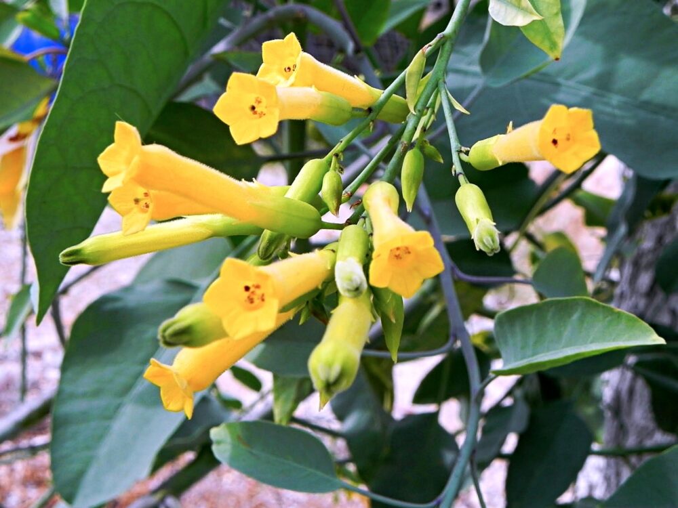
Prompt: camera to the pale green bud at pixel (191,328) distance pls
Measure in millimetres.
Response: Roughly 164 millimetres

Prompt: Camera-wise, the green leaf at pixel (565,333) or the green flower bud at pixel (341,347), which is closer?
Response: The green flower bud

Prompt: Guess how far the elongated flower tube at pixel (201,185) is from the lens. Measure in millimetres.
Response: Roughly 181 millimetres

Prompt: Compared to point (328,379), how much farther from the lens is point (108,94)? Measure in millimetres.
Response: Roughly 64 millimetres

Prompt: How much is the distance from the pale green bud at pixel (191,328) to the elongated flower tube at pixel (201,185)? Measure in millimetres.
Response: Roughly 30 millimetres

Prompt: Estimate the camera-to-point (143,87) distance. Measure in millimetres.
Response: Roughly 238 millimetres

